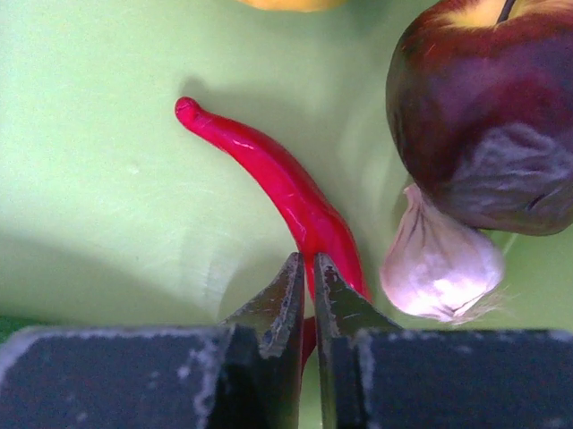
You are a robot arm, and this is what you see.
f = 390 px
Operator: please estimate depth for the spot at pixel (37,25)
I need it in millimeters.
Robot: approximately 146 mm
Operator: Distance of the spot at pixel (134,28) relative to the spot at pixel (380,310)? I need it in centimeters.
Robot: approximately 16.2 cm
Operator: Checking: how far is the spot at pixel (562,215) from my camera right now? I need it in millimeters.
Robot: approximately 111 mm
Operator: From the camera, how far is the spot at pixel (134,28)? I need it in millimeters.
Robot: approximately 147 mm
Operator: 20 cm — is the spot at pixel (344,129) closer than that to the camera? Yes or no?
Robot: yes
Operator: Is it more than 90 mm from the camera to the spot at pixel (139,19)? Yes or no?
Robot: yes
